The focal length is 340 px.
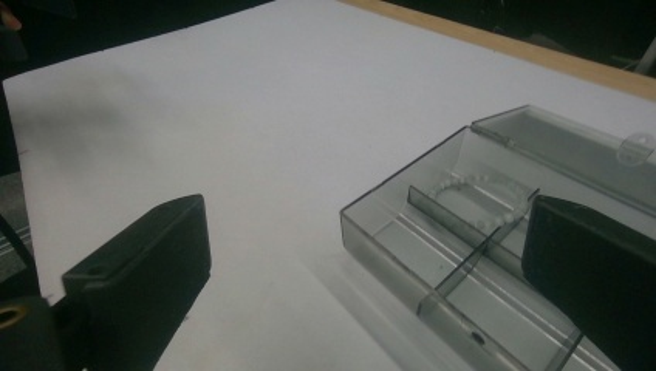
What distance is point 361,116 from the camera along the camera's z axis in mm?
337

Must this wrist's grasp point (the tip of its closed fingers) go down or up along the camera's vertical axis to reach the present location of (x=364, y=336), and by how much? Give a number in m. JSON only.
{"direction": "down", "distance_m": 0.077}

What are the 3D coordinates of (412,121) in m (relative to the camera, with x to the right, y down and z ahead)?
(0.082, -0.062, 0.326)

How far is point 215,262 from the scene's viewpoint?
0.224 metres

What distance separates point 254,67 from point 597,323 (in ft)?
1.420

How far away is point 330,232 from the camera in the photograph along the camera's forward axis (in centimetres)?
23.6

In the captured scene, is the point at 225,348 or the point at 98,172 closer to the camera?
the point at 225,348

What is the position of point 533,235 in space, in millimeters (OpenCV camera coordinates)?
(52, 13, 85)

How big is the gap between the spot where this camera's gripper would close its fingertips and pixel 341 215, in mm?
78

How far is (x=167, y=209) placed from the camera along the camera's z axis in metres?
0.078

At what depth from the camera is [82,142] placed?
1.095 ft

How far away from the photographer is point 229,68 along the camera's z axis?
1.426 feet

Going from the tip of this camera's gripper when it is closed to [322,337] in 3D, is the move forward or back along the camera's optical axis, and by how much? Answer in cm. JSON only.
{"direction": "forward", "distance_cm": 7.2}

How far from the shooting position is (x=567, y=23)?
158.4cm

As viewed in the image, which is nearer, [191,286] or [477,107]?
[191,286]

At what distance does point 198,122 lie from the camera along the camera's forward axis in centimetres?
34.8

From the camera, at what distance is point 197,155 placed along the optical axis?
30.8 centimetres

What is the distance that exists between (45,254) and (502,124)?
38.4 cm

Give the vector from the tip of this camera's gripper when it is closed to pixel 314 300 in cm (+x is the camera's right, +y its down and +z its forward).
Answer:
(-1.6, 6.2, 8.8)

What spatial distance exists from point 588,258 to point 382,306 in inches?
5.44

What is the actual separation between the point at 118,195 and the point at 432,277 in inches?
9.91

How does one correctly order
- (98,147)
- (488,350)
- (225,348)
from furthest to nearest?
(98,147), (225,348), (488,350)

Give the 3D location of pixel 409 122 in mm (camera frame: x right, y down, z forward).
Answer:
(79, -60, 323)

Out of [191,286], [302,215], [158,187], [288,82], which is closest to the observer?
[191,286]

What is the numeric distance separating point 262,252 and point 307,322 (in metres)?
0.058

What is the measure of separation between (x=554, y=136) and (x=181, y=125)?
0.353 m

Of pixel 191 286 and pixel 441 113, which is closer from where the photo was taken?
pixel 191 286
